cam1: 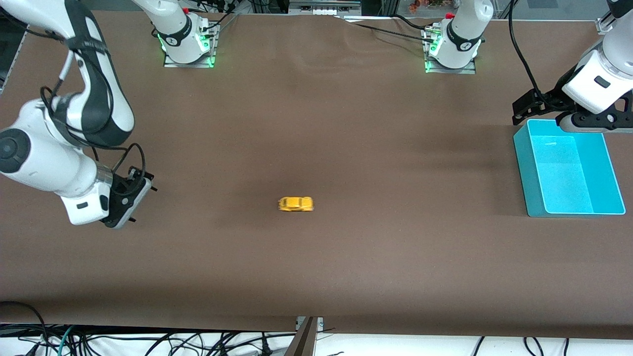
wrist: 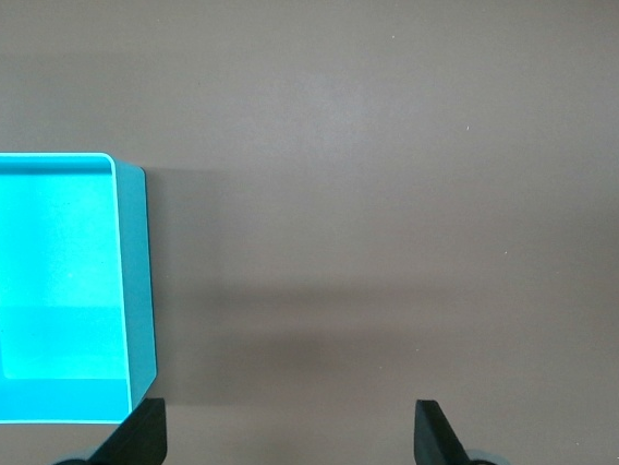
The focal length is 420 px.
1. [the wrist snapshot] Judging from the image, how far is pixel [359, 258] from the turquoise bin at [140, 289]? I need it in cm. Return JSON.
{"result_cm": 28.7}
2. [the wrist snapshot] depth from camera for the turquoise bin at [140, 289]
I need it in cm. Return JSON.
{"result_cm": 53.6}
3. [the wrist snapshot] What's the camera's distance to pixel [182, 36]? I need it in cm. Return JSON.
{"result_cm": 54.8}
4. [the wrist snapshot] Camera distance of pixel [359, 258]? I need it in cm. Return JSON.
{"result_cm": 57.5}
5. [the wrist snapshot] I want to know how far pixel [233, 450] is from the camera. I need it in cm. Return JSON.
{"result_cm": 61.2}
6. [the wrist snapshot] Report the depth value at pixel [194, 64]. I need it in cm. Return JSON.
{"result_cm": 55.2}
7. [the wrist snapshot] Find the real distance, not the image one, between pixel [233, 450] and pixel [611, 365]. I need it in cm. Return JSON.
{"result_cm": 56.2}
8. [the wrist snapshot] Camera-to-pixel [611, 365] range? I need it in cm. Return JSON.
{"result_cm": 58.3}
